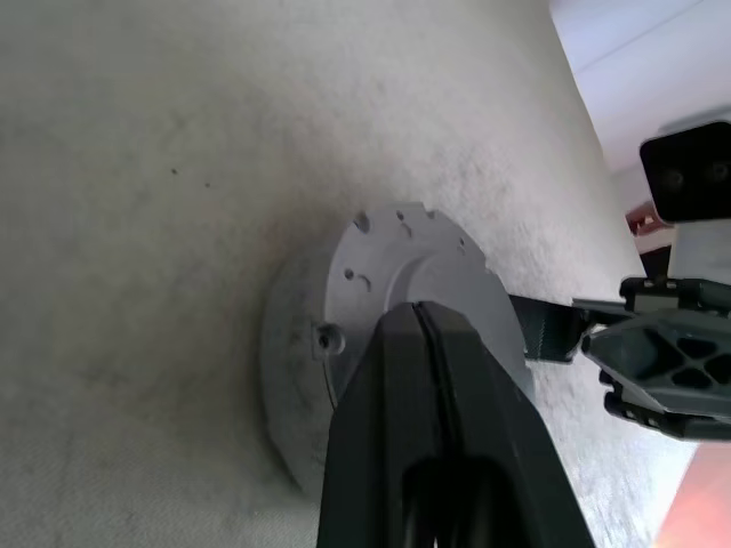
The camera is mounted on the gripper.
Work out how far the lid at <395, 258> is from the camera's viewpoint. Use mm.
approx. 122 mm
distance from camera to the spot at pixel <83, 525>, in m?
approx. 0.085 m
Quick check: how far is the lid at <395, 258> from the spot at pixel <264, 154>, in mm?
approx. 58 mm
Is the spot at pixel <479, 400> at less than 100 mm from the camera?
yes
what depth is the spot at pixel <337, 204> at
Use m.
approx. 0.165 m
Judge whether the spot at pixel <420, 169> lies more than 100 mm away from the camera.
yes
